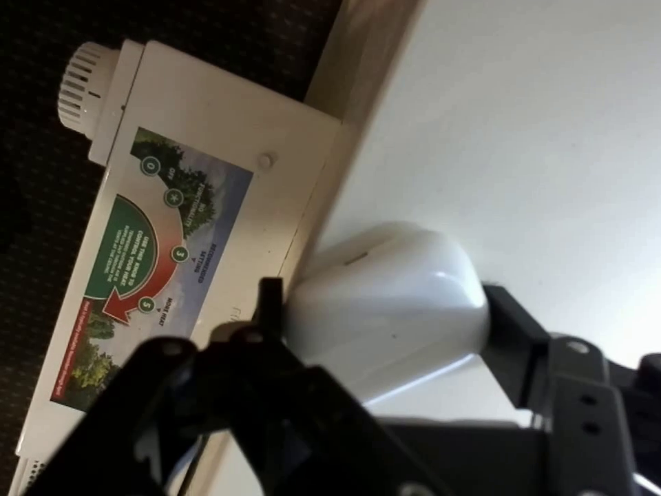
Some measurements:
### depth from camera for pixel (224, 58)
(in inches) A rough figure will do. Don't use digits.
thirty-four inches

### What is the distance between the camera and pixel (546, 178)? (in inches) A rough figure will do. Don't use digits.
six inches

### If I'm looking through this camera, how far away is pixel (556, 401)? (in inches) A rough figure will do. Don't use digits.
four inches

